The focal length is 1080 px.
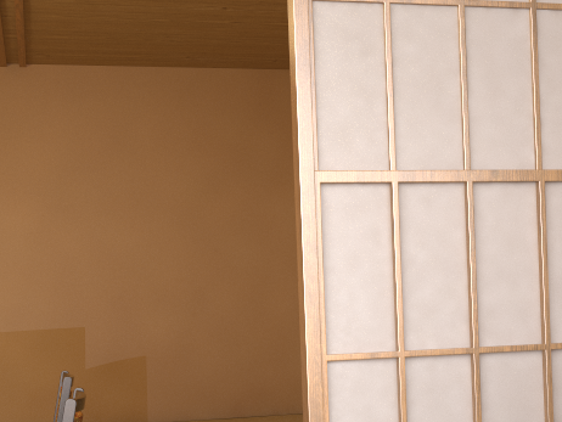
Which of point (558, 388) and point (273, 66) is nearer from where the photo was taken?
point (558, 388)

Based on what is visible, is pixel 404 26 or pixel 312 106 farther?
pixel 404 26

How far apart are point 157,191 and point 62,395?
358cm

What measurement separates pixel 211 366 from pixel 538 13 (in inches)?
195

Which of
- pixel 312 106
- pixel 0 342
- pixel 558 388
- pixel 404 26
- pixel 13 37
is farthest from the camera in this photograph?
pixel 0 342

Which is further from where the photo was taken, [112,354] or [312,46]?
[112,354]

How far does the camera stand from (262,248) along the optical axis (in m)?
7.79

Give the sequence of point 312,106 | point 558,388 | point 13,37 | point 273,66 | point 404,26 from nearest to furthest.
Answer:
1. point 312,106
2. point 558,388
3. point 404,26
4. point 13,37
5. point 273,66

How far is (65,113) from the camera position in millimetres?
7578

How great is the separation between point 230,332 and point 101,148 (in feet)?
5.14

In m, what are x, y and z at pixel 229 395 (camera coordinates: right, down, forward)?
(-0.37, 1.32, 7.64)

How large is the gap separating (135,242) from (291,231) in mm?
1121

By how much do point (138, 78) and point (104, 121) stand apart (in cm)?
39

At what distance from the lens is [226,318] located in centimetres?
769

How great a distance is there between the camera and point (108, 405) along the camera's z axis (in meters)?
7.45

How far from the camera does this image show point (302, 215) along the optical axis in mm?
1743

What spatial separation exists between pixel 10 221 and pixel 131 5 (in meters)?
2.00

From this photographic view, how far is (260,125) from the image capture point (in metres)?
7.87

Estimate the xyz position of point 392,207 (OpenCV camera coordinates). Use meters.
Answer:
(0.18, -0.01, 1.79)

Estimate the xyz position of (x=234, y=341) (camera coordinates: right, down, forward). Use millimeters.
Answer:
(-335, 931, 7683)

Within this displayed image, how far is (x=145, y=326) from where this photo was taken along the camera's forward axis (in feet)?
24.8

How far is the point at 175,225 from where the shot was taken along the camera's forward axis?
302 inches

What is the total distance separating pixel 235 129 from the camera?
783 cm
